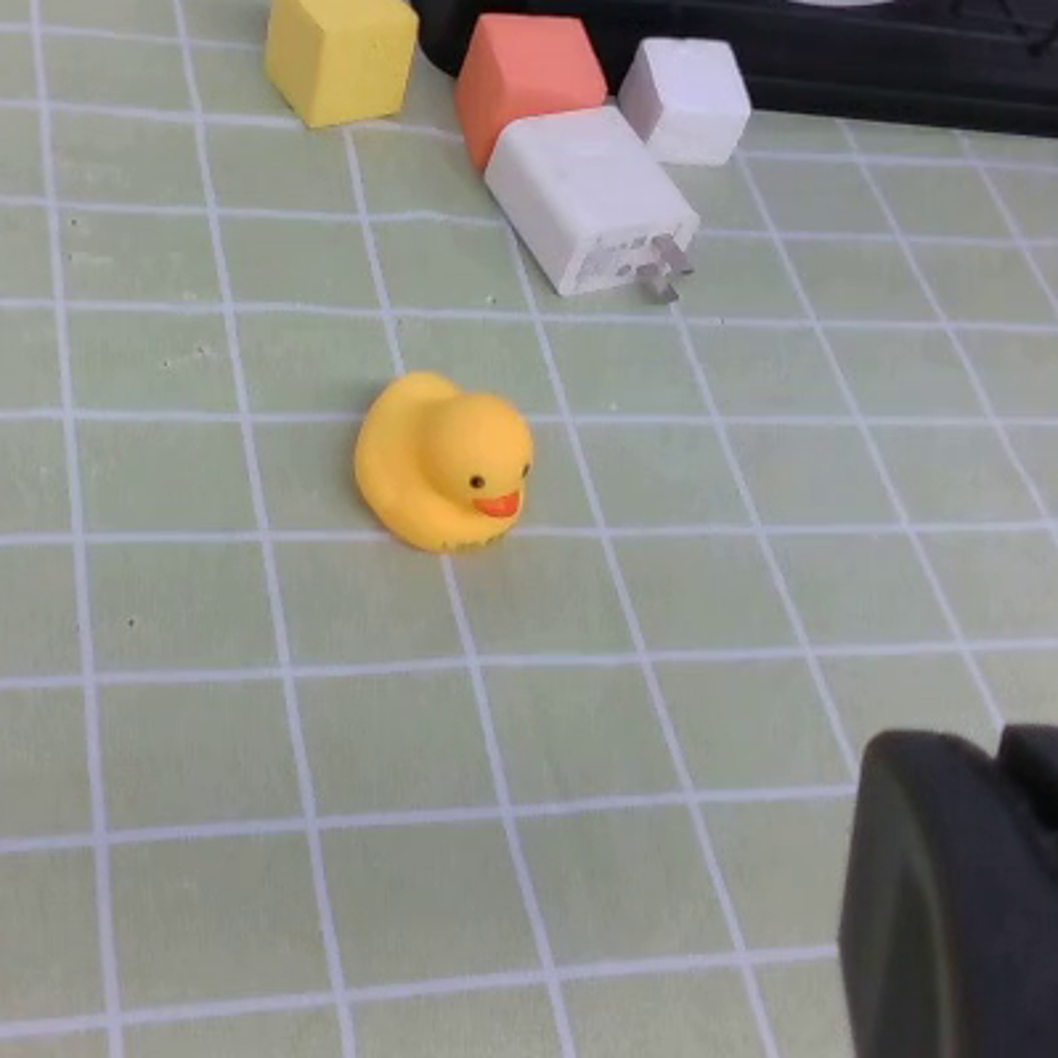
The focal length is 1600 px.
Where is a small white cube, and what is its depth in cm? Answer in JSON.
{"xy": [685, 96], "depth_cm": 53.6}
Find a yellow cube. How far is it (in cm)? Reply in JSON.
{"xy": [338, 43], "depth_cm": 49.9}
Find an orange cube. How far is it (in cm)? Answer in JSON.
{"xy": [529, 80], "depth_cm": 50.7}
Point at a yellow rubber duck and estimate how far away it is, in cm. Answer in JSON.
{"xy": [441, 465], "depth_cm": 40.4}
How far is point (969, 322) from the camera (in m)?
0.536
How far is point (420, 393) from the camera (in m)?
0.427
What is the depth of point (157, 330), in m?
0.452
